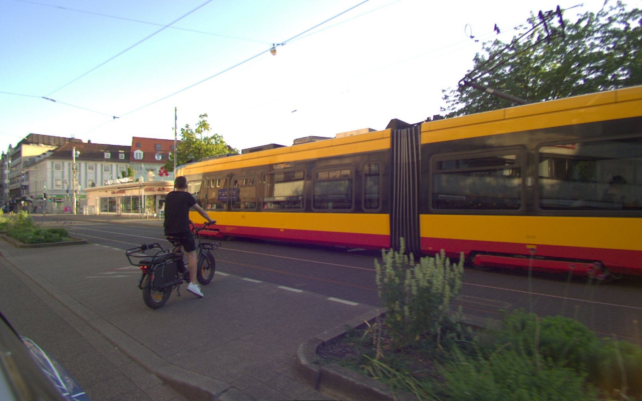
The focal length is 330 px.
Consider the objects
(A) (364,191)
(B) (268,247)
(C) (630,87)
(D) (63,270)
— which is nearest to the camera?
(C) (630,87)

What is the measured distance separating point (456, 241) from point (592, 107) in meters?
3.27

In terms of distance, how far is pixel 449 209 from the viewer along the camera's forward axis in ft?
23.8

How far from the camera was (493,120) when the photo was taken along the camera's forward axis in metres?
6.69

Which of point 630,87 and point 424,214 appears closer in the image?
point 630,87

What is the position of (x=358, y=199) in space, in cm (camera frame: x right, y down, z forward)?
(116, 0, 909)

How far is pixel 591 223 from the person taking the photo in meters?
5.63

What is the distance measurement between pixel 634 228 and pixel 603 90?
2290 millimetres

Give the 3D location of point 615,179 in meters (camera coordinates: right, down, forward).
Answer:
(5.39, -0.34, 6.00)

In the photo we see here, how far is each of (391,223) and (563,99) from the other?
13.4 feet

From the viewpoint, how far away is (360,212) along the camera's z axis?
8698 millimetres

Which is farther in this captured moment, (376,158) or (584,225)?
(376,158)

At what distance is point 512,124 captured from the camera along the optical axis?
6452 millimetres

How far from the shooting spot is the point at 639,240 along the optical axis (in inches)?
206

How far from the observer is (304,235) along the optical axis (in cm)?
1006

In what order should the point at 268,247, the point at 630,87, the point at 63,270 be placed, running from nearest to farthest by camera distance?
the point at 630,87 < the point at 63,270 < the point at 268,247

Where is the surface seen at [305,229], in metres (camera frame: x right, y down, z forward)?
(-0.31, 0.88, 10.07)

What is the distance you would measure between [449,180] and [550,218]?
6.40ft

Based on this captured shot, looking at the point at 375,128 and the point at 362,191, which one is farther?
the point at 362,191

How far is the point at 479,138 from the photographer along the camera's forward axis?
22.4 feet

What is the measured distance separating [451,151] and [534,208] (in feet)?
6.32

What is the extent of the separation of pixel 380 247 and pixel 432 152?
8.44 feet

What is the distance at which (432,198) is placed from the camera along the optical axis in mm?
7522
